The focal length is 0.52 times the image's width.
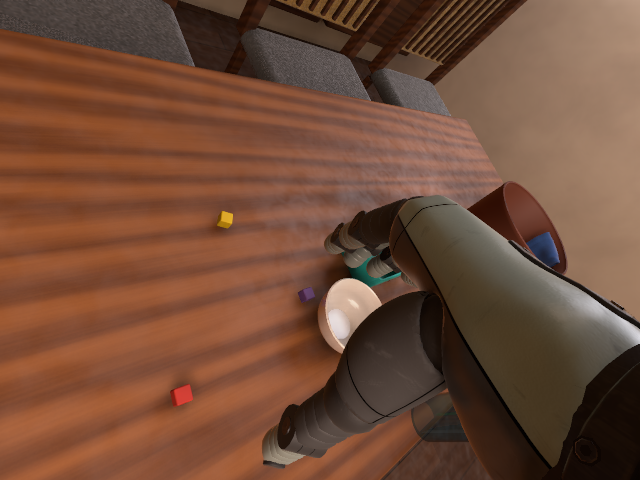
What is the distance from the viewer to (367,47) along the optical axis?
8.918 feet

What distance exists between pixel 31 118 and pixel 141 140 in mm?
122

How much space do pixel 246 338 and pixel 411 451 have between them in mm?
1333

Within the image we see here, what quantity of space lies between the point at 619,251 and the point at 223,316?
2441 mm

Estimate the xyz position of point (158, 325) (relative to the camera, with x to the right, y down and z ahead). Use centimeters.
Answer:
(-19.0, 10.1, 40.3)

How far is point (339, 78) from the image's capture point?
141.0 centimetres

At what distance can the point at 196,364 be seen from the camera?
1.342 feet

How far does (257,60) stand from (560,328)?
1304mm

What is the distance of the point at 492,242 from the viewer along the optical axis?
10.0 cm

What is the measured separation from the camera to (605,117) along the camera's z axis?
196.1 cm

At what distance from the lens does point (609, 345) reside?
6.5cm

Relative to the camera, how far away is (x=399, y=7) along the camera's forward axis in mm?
2194

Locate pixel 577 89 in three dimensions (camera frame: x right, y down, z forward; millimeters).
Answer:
(1531, -895, 2033)

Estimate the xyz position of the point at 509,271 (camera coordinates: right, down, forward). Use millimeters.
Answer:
(47, 8, 85)

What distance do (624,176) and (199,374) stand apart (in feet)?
8.118

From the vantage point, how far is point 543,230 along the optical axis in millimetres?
931

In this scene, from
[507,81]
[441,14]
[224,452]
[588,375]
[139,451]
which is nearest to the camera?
[588,375]

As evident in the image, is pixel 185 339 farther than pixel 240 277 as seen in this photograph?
No

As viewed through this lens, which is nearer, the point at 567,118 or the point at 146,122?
the point at 146,122

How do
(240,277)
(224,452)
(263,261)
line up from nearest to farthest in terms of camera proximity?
(224,452)
(240,277)
(263,261)

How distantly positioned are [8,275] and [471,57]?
2843 millimetres

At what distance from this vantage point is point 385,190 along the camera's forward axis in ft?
2.649

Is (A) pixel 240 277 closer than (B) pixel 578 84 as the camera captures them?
Yes
